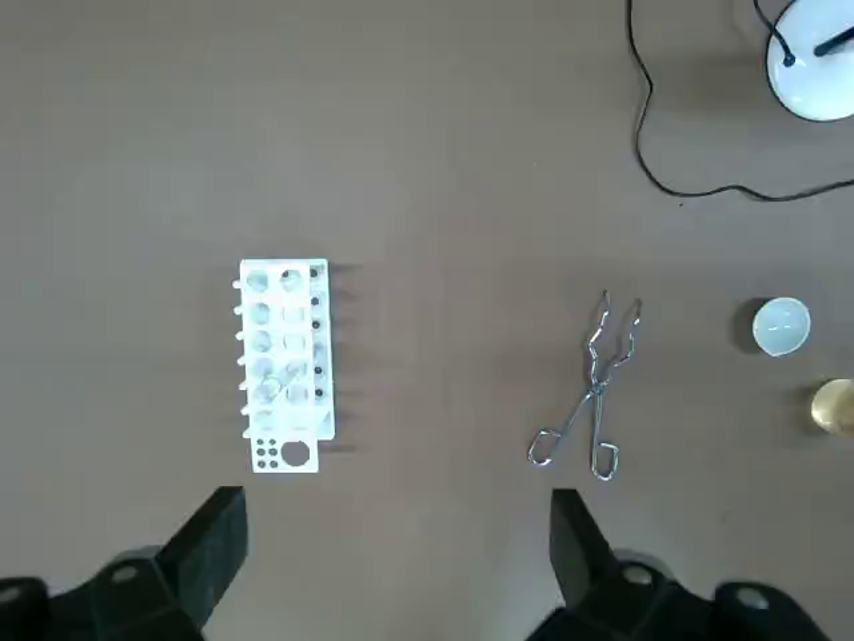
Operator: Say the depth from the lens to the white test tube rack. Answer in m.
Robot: 0.531 metres, roughly.
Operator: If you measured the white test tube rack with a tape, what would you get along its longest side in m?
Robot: It's 0.225 metres long.
